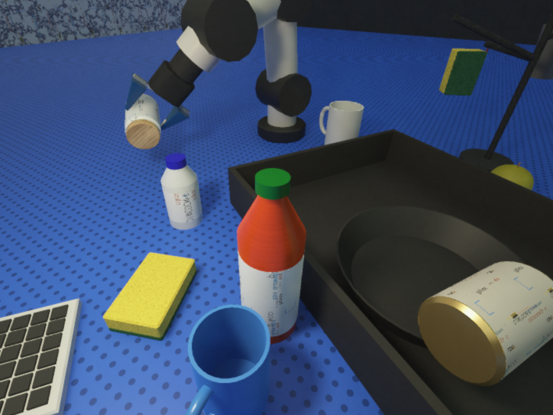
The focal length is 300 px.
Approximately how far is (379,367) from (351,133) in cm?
53.4

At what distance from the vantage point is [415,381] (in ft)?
0.803

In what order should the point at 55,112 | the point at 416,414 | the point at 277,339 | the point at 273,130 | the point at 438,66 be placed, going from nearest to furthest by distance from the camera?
the point at 416,414
the point at 277,339
the point at 273,130
the point at 55,112
the point at 438,66

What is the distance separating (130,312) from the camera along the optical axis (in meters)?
0.339

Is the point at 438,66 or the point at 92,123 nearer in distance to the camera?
the point at 92,123

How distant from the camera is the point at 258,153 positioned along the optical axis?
73.1 cm

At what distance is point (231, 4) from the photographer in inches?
18.55

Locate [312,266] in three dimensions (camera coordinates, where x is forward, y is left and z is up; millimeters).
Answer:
(339, -39, -66)

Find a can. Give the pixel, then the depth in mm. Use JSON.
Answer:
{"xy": [493, 321], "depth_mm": 238}

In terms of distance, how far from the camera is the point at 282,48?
0.663 meters

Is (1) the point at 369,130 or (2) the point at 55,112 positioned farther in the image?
(2) the point at 55,112

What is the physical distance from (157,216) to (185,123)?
0.448 meters

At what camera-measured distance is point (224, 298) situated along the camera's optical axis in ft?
1.282

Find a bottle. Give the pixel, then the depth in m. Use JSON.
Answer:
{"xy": [181, 192], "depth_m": 0.454}

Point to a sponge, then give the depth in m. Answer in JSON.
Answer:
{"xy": [152, 296], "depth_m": 0.356}

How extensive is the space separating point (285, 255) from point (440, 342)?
0.520 feet

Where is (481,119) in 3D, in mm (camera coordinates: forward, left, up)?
(961, -651, 280)

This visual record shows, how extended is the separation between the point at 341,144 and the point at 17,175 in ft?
2.226

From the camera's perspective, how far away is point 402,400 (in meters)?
0.261

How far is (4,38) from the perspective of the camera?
72.61 inches
